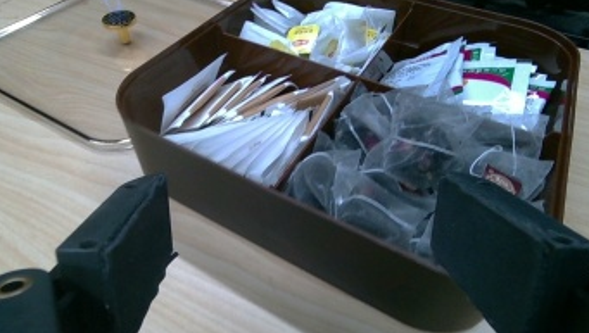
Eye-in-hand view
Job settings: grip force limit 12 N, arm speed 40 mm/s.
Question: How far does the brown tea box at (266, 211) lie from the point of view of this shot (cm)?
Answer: 19.6 cm.

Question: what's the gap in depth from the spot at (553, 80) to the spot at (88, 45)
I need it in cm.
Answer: 8.0 cm.

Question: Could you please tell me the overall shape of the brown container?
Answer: Rectangular with rounded corners

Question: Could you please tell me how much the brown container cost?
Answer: I can't tell the container's price from this photo.

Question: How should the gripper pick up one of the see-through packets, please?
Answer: Pinch it gently by a loose edge and lift slowly so the thin packet doesn't tear.

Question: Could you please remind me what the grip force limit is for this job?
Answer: The grip force limit for this job is 12 N.

